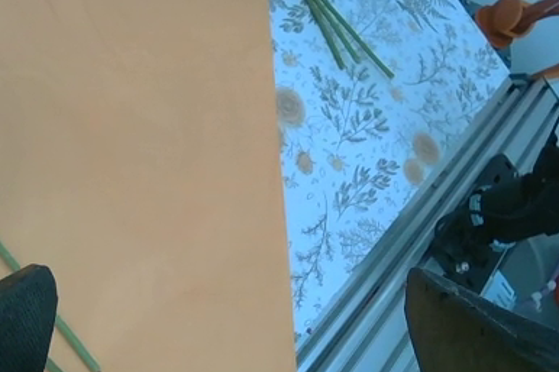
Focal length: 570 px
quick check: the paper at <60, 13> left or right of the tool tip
It's left for the paper at <60, 13>.
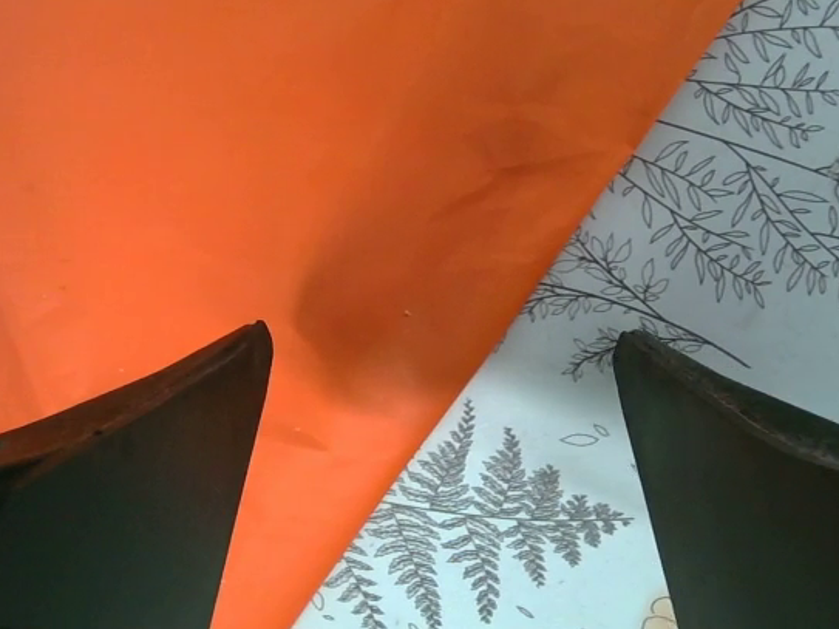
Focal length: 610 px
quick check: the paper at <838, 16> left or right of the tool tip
It's right for the paper at <838, 16>.
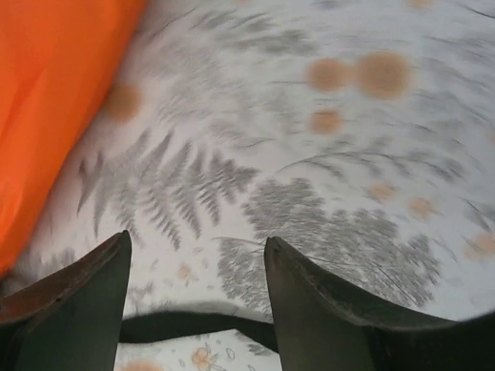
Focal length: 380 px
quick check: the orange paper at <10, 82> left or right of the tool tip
It's left for the orange paper at <10, 82>.
